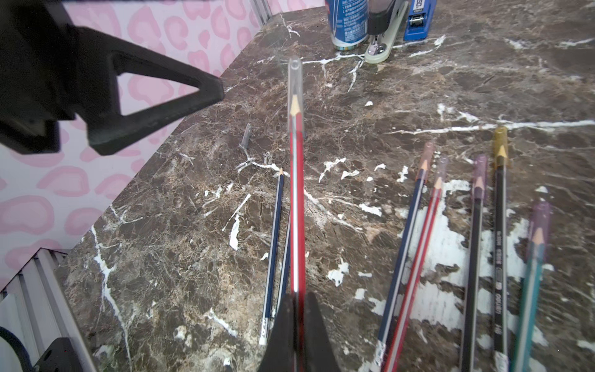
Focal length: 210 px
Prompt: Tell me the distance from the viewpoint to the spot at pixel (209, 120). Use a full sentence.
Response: The estimated depth of the spot at pixel (209, 120) from the camera is 40.9 centimeters.

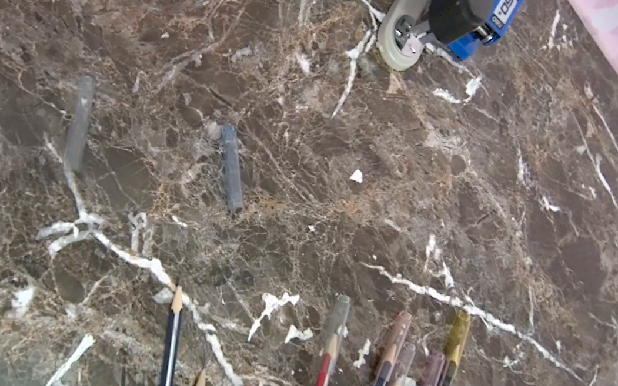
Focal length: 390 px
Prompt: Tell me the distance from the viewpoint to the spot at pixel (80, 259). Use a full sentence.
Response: The estimated depth of the spot at pixel (80, 259) from the camera is 18.6 centimeters.

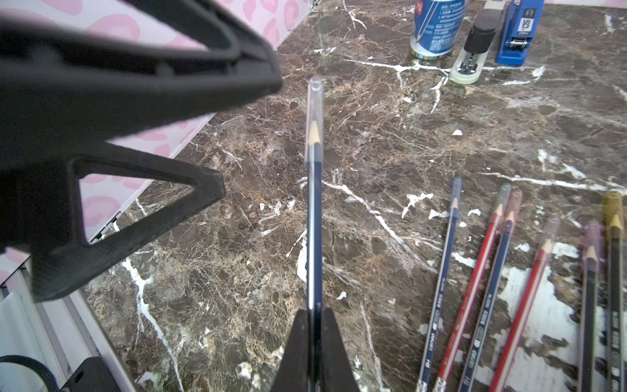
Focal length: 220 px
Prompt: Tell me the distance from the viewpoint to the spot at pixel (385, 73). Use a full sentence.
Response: The estimated depth of the spot at pixel (385, 73) from the camera is 35.2 centimeters.

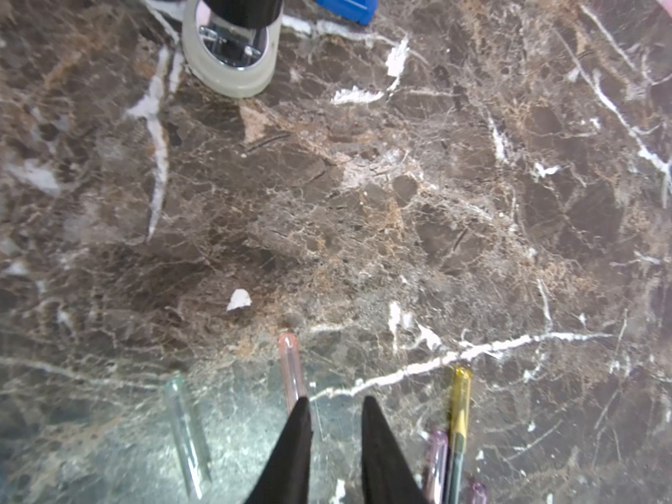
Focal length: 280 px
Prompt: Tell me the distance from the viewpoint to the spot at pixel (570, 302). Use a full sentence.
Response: The estimated depth of the spot at pixel (570, 302) from the camera is 22.2 centimeters.

